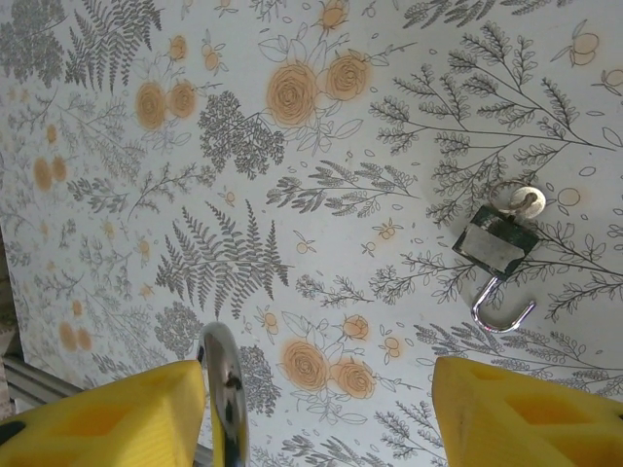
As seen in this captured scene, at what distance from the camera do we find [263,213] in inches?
11.10

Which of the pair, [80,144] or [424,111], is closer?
[424,111]

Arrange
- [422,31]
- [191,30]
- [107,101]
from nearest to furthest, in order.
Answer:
[422,31], [191,30], [107,101]

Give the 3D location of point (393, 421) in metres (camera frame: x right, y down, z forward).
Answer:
(0.053, 0.127, 0.253)

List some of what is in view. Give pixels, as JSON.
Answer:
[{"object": "thin silver strip", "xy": [225, 380]}]

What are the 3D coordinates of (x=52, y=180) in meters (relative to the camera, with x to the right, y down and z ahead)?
(-0.303, -0.061, 0.435)

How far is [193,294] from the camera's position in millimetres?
337

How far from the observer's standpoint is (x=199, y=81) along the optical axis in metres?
0.294

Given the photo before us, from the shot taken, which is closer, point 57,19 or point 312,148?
point 312,148

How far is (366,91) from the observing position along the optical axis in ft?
0.744

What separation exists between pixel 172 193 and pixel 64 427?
0.285 meters

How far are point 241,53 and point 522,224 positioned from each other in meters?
0.214

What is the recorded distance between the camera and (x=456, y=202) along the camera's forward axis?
21.1 centimetres

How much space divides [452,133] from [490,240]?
0.061 meters

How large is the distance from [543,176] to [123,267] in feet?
1.230

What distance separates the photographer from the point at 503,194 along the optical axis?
0.649 feet

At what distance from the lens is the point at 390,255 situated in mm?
236

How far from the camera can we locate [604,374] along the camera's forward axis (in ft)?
0.613
